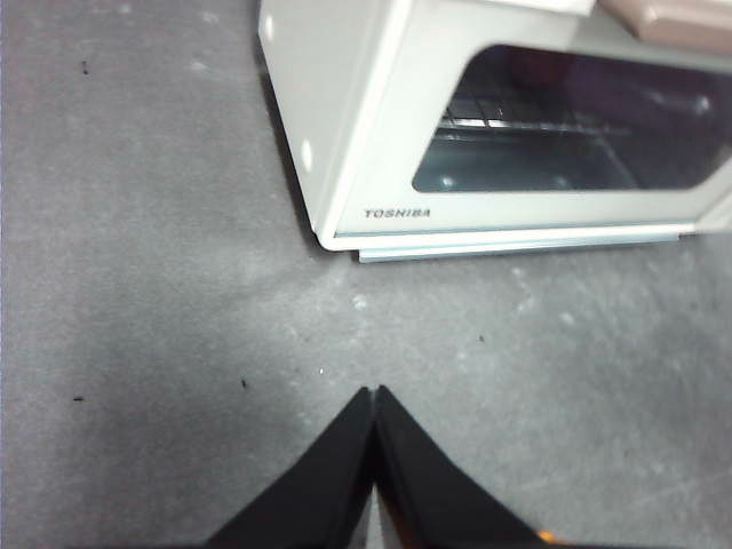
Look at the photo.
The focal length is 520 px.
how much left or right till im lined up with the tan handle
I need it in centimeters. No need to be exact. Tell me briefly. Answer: That's 12cm right.
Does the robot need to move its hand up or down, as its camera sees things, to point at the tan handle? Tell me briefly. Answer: The answer is up.
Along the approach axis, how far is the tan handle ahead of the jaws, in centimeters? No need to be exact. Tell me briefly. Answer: About 11cm along the axis.
